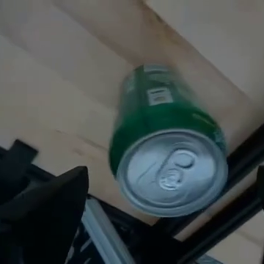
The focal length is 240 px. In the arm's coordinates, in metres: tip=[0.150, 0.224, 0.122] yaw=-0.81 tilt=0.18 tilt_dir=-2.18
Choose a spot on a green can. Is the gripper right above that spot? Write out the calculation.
Green can: at (168, 161)
Where the gripper would land: (168, 166)
Error right in the picture ≈ 0.000 m
Error up in the picture ≈ 0.003 m
Picture right, in the arm's axes = (cos(yaw), sin(yaw)) = (cos(-0.81), sin(-0.81)) = (0.689, -0.724)
Picture up, in the arm's axes = (-sin(yaw), cos(yaw)) = (0.724, 0.689)
Move = error right · picture right + error up · picture up = 0.000 · (0.689, -0.724) + 0.003 · (0.724, 0.689) = (0.002, 0.002) m
Goal = tip + move = (0.150, 0.224) + (0.002, 0.002) = (0.152, 0.226) m
Distance to move = √(0.002² + 0.002²) = 0.003 m
Lined up (within 0.02 m)? 0.003 < 0.02, so yes
